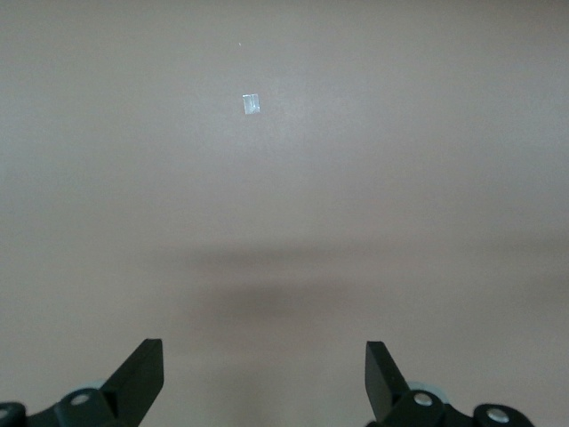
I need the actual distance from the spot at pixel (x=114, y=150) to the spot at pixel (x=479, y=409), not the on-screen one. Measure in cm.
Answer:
About 59.2 cm.
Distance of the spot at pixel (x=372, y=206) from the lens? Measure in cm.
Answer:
Roughly 57.9 cm.
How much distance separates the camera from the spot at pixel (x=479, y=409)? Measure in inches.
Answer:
Looks like 3.9 in.
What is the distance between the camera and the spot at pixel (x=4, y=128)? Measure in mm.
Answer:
The spot at pixel (x=4, y=128) sits about 548 mm away.
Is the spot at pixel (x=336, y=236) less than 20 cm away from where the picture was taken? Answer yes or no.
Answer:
No.
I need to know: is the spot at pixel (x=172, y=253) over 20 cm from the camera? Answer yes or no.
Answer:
Yes.
